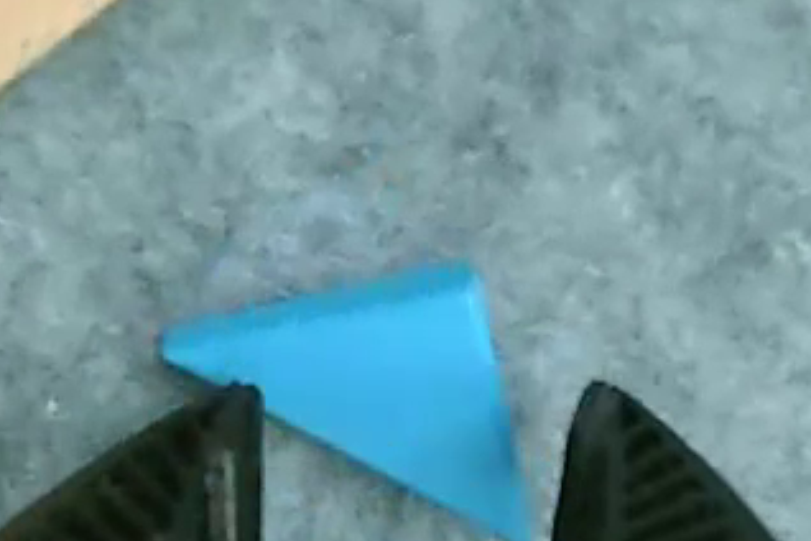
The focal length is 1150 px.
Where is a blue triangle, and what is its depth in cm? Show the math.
Location: (383, 368)
Opposite edges: (341, 450), (437, 267)
Size in the image = sqrt((437 - 341)^2 + (450 - 267)^2) = 207 px
Physical size ≈ 2.2 cm
Depth = focal length * physical size / size in the image = 1150 * 2.2 / 207 = 12.2 cm
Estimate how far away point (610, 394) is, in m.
0.116
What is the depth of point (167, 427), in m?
0.112
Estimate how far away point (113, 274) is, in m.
0.127
